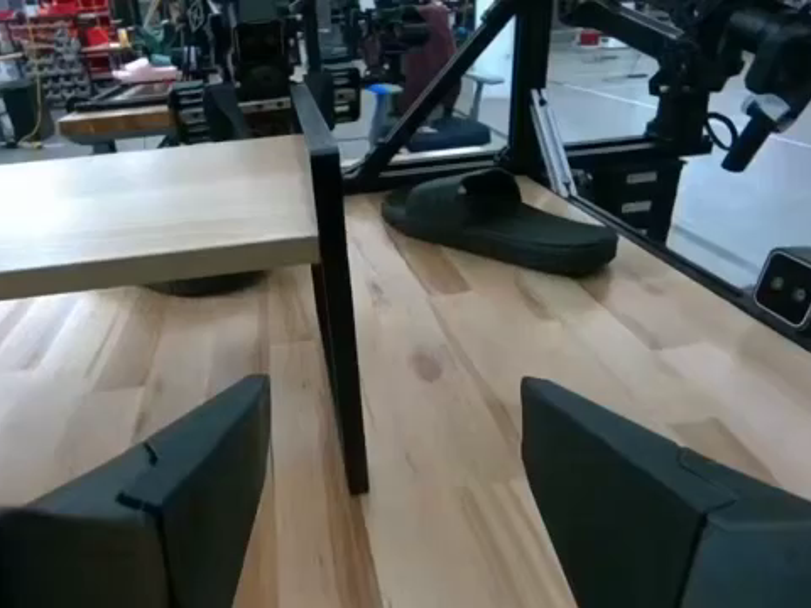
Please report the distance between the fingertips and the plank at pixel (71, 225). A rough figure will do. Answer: about 21cm
